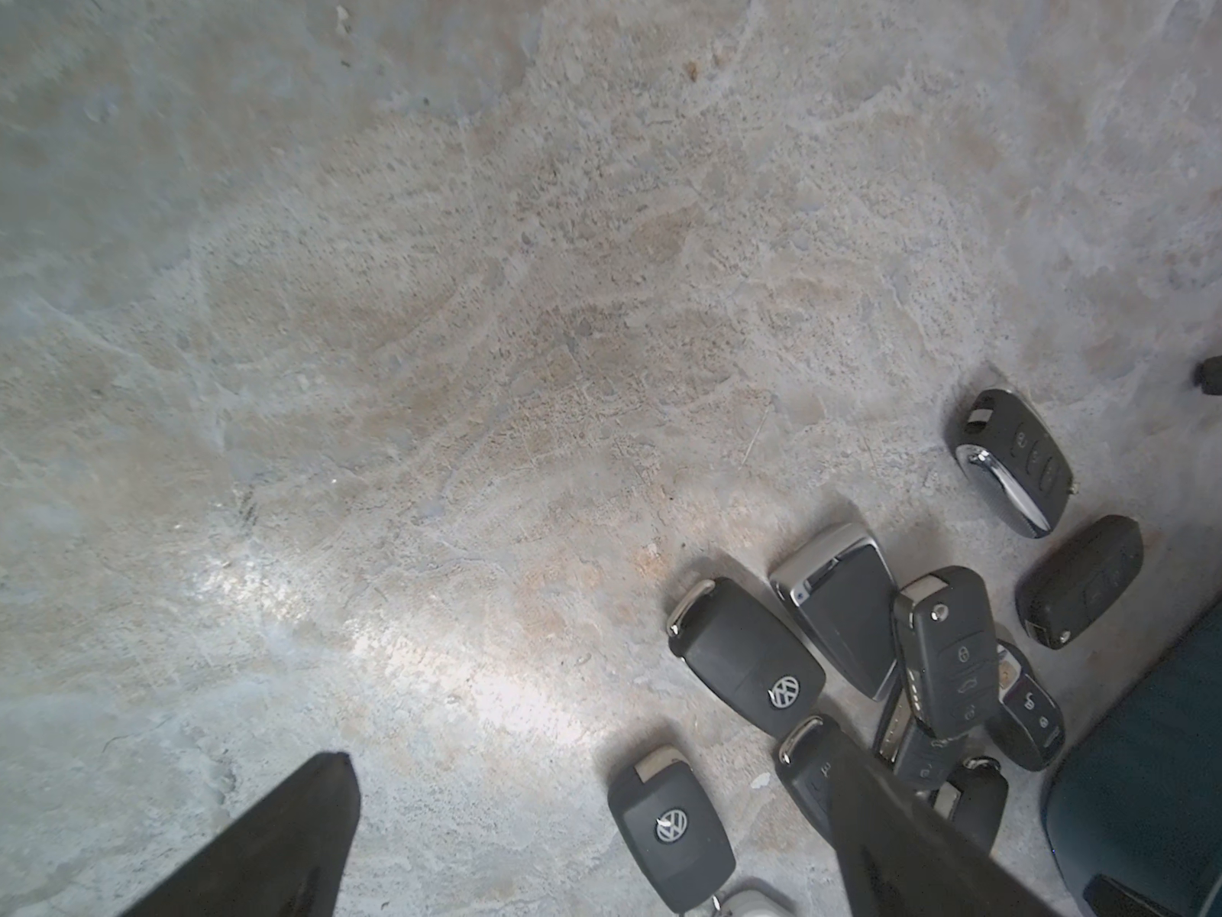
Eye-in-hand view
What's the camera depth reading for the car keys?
roughly 17.6 cm
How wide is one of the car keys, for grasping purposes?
roughly 3.2 cm
